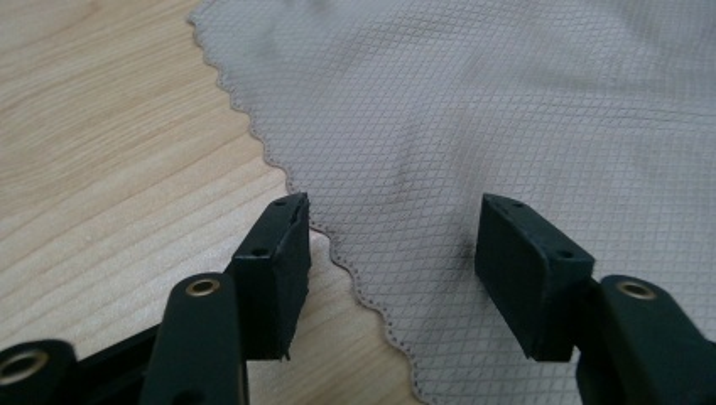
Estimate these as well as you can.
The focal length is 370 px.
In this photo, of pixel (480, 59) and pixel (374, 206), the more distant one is pixel (480, 59).
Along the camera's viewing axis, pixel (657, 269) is 10.8 cm out.
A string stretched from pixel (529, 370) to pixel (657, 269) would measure 5.8 cm.
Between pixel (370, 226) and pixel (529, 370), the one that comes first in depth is pixel (529, 370).
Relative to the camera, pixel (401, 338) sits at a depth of 10.0 cm.
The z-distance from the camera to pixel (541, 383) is 8.2 cm.
